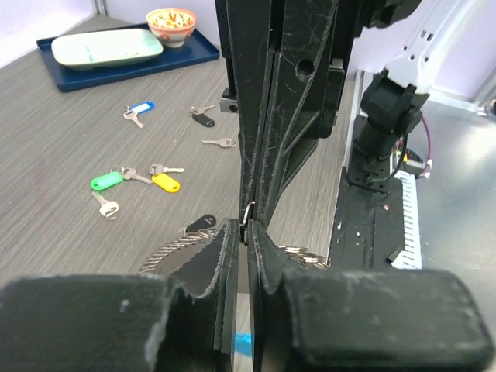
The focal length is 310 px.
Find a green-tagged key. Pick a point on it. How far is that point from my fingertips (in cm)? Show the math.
Where the fingertips would meet: pixel (241, 224), depth ≈ 14.9 cm
Green-tagged key: pixel (105, 181), depth ≈ 44.3 cm
Forward = object depth - fingertip depth = 44.3 - 14.9 = 29.4 cm
Right of the fingertips ≈ -20.6 cm
Down from the fingertips ≈ -2.7 cm
Total distance = √(forward² + right² + down²) = √(29.4² + (-20.6)² + (-2.7)²) = 36.0 cm
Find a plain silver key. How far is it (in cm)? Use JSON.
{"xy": [225, 142], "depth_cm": 53.3}
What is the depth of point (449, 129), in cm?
64.2
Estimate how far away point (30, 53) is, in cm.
65.0
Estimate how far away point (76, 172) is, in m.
0.457
